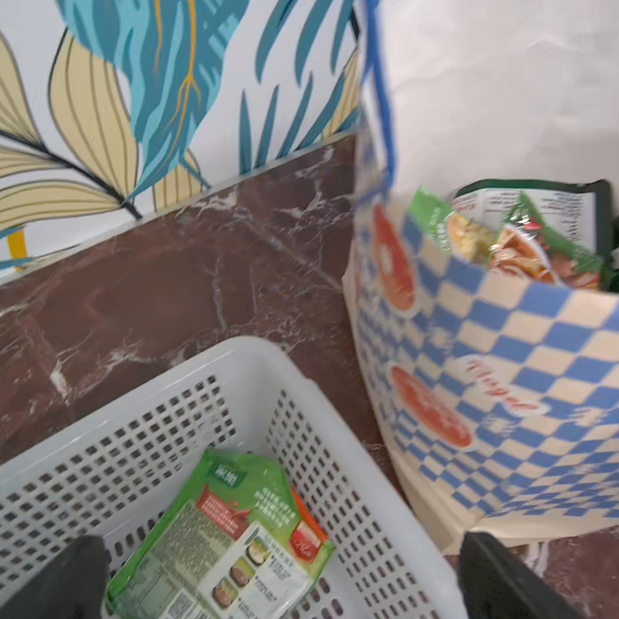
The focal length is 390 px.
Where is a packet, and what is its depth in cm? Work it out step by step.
Location: (233, 555)
Edge pixels: (160, 520), (286, 613)
Size in the image = sqrt((286 - 160)^2 + (613 - 520)^2) = 157 px
Real size ≈ 11.8 cm
Depth = focal length * real size / size in the image = 390 * 11.8 / 157 = 29.3 cm
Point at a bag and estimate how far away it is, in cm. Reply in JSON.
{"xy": [567, 409], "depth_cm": 14.6}
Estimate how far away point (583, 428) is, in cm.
15.2
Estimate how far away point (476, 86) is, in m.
0.304
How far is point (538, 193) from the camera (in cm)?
32.9
